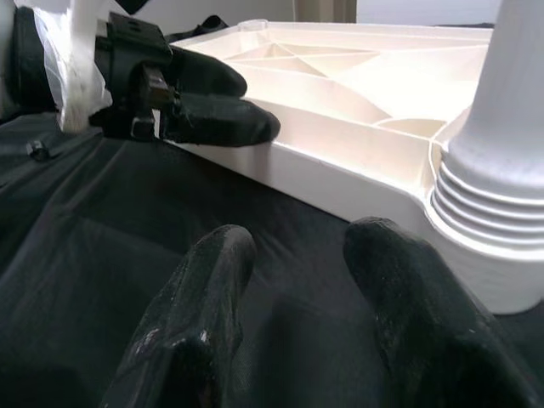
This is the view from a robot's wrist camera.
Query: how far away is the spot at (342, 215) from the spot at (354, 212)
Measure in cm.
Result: 0.9 cm
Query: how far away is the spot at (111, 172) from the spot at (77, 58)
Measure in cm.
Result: 13.8 cm
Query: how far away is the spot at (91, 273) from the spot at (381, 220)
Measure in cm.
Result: 14.8 cm
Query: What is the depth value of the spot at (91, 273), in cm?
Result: 17.2 cm
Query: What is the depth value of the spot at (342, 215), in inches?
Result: 7.0 in
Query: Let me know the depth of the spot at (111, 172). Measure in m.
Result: 0.264 m
